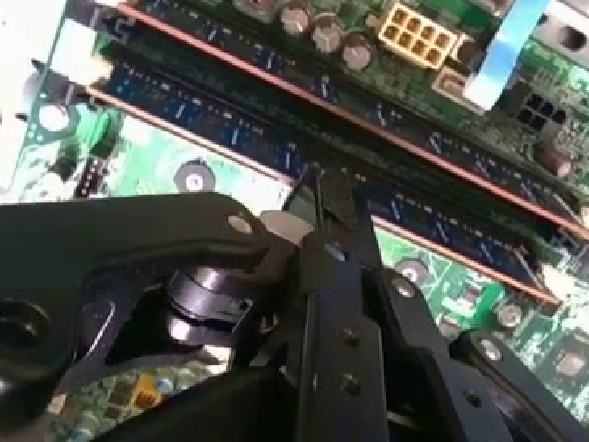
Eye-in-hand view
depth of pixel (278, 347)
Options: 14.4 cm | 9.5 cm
9.5 cm

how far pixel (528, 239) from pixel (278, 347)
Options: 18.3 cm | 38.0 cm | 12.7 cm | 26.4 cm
12.7 cm

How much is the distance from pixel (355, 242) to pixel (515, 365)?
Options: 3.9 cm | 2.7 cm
3.9 cm

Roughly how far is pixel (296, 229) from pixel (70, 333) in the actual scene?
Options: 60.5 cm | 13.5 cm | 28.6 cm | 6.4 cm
6.4 cm

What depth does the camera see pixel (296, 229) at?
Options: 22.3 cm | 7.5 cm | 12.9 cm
12.9 cm

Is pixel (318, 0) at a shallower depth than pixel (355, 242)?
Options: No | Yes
No

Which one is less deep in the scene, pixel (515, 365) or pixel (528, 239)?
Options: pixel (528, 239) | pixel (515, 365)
pixel (515, 365)

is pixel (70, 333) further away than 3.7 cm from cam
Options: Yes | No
Yes

